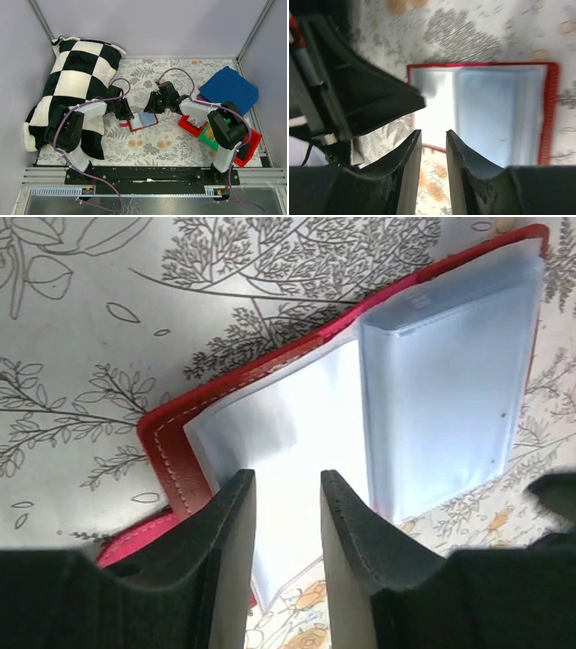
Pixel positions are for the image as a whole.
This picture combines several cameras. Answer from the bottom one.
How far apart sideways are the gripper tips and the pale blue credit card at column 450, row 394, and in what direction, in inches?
Right 2.2 in.
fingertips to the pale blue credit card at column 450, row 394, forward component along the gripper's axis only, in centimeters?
3.5 cm.
